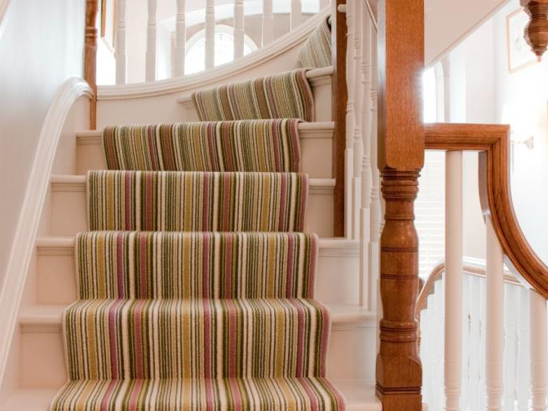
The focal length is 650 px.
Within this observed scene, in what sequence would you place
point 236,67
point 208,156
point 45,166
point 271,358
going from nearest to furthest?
point 271,358 → point 45,166 → point 208,156 → point 236,67

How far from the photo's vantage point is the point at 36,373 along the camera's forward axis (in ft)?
5.22

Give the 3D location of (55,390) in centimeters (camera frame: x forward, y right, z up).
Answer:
(154, -51, -43)

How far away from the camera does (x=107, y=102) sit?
296 cm

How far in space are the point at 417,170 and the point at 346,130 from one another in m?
0.68

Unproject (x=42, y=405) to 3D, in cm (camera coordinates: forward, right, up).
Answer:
(140, -49, -43)

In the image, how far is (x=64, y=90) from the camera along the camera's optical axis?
7.39 feet

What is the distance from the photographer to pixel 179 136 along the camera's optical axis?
2291 millimetres

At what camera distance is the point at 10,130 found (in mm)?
1642

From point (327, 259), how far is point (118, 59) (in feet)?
5.50

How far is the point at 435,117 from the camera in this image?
5.62 meters

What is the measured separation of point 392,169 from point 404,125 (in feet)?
0.30

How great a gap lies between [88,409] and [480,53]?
18.3 feet

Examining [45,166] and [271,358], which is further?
[45,166]

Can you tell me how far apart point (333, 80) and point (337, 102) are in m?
0.17

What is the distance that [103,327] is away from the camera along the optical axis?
156 cm

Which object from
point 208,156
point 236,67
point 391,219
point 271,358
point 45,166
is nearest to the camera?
point 391,219

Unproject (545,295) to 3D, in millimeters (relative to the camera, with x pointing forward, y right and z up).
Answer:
(1313, 557, -185)

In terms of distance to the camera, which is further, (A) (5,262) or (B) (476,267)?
(B) (476,267)

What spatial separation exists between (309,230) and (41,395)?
0.91m

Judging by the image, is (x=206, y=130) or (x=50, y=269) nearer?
(x=50, y=269)

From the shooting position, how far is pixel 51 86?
210cm

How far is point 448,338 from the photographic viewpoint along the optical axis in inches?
52.4
